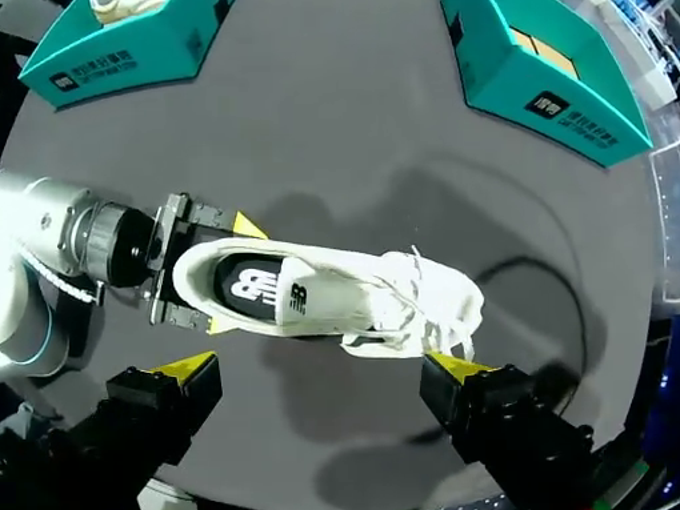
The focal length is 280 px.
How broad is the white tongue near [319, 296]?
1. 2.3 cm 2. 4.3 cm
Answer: 2
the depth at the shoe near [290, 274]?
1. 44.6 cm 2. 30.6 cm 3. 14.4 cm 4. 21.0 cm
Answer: 4
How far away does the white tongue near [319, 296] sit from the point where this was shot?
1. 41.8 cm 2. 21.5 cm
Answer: 2
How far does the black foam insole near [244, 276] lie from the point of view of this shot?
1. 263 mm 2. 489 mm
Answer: 1
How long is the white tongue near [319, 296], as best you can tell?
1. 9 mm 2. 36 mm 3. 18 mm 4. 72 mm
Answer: 4
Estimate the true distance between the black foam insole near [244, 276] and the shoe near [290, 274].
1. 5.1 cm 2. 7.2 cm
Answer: 2
